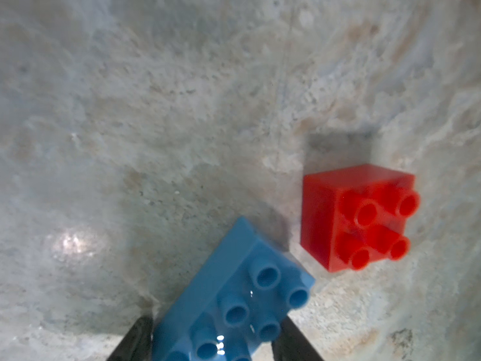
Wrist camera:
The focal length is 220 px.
Looking at the image, is the red square lego brick situated on the gripper's left or right? right
